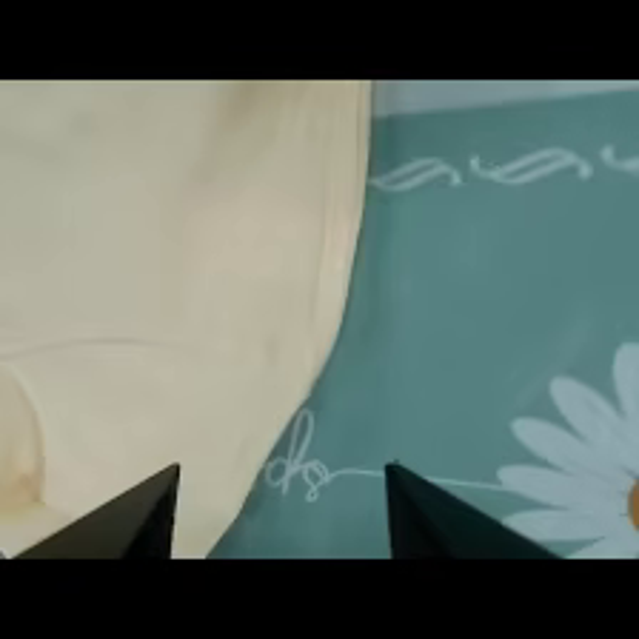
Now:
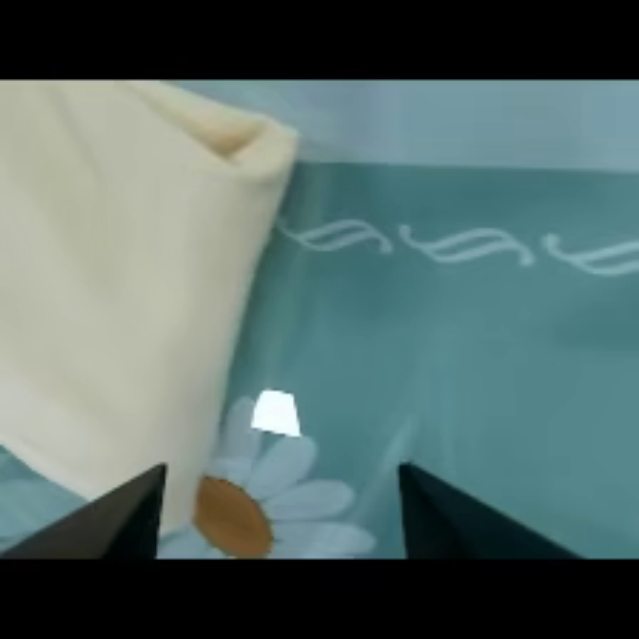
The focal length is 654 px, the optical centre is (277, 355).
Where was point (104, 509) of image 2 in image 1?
on the gripper
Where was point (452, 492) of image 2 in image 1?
on the gripper
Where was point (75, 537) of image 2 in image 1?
on the gripper
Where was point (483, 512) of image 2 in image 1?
on the gripper
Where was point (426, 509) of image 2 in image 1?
on the gripper
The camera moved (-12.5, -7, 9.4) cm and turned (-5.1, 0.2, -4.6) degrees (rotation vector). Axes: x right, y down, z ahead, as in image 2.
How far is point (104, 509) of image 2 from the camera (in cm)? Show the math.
Same point in image 1: it moves with the camera, so can't triangulate
Depth by eye ≈ 15.7 cm
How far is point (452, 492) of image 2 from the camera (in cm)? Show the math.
Same point in image 1: it moves with the camera, so can't triangulate
Depth by eye ≈ 17.1 cm
